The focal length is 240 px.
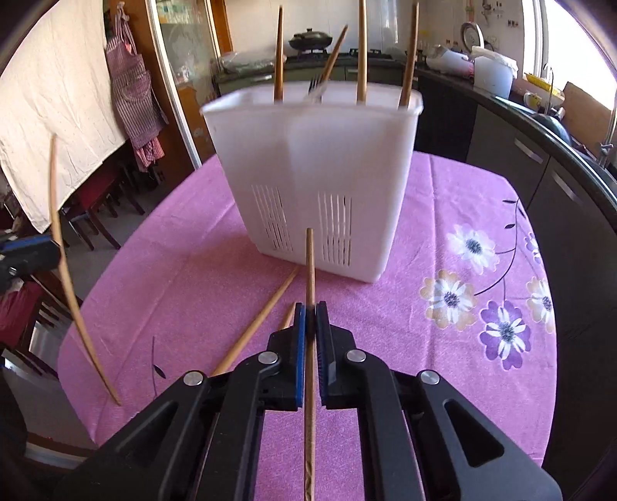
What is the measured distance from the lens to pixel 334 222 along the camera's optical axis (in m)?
0.168

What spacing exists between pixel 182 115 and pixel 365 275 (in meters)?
1.233

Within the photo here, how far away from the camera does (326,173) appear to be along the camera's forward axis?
13.7cm

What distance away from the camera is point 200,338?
0.194 metres

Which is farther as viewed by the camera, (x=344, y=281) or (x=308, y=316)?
(x=344, y=281)

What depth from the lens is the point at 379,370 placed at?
2.78 inches

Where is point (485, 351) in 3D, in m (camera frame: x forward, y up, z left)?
(0.152, -0.086, -0.158)

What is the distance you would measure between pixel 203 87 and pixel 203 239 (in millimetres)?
1444

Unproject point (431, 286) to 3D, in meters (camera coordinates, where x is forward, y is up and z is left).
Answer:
(0.203, -0.031, -0.120)

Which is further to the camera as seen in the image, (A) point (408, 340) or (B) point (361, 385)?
(A) point (408, 340)

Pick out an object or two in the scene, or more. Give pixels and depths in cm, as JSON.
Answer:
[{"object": "white plastic utensil holder", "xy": [309, 162], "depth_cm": 13.4}]

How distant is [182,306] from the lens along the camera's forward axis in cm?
21.8

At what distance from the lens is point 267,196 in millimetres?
174

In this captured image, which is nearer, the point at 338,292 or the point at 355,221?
the point at 355,221

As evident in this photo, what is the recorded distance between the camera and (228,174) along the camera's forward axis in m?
0.171

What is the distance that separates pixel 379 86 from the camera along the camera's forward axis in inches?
5.01

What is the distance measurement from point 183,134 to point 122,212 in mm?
1342

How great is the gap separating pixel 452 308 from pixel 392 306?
6.0cm
